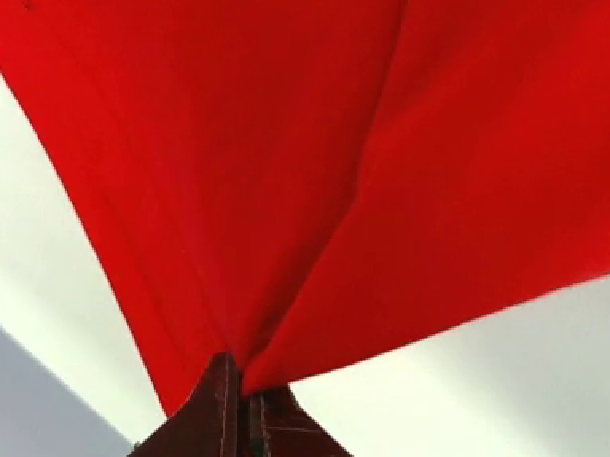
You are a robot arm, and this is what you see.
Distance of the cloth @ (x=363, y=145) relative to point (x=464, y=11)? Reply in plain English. That's roughly 4.0 centimetres.
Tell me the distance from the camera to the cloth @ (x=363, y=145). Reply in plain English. 17.1 centimetres.
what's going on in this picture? a dark gripper at the bottom edge is pinching a bright red cloth that spreads out over a pale surface.
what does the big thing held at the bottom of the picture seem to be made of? it looks like it's made of a thin, soft fabric.
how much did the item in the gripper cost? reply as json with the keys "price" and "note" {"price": null, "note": "can't tell the price from a photo"}
